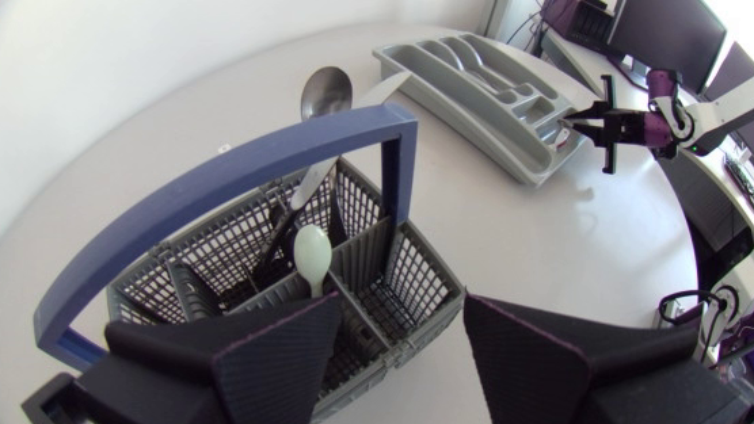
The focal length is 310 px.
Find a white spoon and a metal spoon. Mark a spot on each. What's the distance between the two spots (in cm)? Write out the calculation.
White spoon: pixel (312, 251), depth ≈ 17.1 cm
Metal spoon: pixel (326, 92), depth ≈ 20.3 cm
Gap across the image ≈ 10.9 cm
Depth gap = 20.3 − 17.1 = 3.2 cm
Straight-line distance = √(gap across the image² + depth gap²) = √(10.9² + 3.2²) = 11.4 cm
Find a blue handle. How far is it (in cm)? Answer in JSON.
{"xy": [237, 183], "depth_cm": 9.3}
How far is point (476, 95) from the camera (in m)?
0.466
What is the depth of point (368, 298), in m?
0.288
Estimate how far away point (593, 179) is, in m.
0.456
